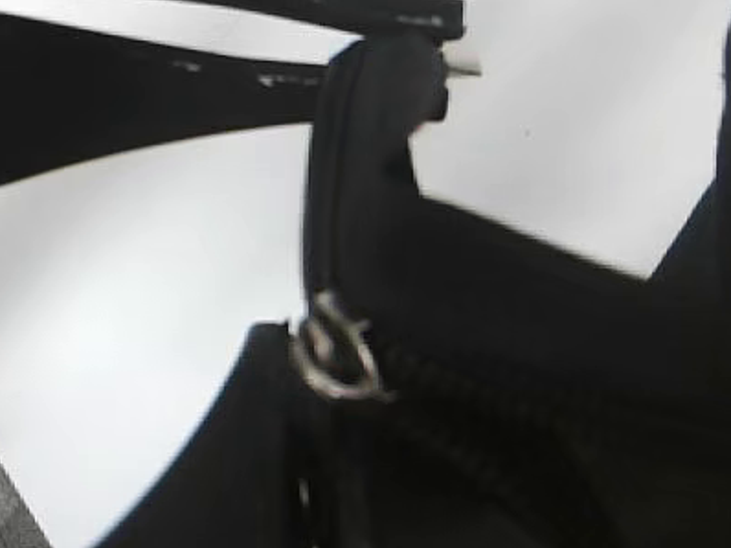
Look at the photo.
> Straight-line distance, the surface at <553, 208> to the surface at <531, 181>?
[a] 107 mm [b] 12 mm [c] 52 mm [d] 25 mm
b
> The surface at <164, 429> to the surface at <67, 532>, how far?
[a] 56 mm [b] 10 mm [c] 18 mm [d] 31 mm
a
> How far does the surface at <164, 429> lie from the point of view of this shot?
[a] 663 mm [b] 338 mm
b
